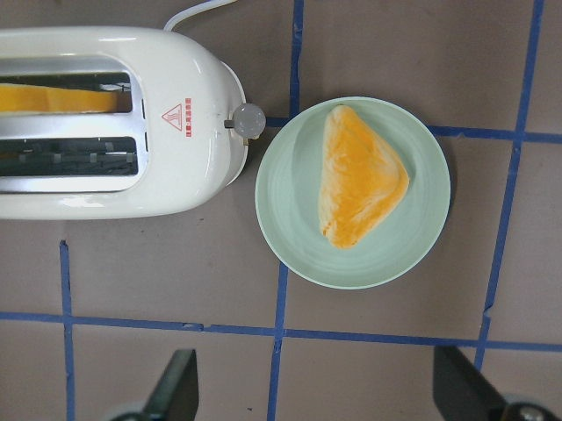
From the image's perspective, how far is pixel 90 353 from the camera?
477 mm

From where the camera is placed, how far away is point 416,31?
1.323ft

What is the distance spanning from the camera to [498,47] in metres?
0.406

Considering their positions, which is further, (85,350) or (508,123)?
(85,350)

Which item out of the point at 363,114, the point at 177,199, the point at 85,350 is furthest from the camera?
the point at 85,350

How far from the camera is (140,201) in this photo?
0.917 ft

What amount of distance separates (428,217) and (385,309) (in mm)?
118

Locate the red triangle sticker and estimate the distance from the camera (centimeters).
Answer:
[172,116], 26.7 centimeters

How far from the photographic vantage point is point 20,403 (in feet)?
1.613

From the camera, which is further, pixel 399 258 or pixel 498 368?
pixel 498 368

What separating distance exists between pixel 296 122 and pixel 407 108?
118mm

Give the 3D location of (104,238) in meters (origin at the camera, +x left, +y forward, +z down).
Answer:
(0.200, 0.448, 0.034)

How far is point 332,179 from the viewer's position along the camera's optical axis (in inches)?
15.41

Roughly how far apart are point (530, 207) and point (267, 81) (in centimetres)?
31.4

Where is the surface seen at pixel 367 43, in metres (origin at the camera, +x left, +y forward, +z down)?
(-0.081, 0.406, -0.165)

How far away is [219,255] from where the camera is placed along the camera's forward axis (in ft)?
1.481

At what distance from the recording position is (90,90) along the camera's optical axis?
27.9 centimetres

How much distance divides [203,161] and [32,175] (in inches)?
5.61
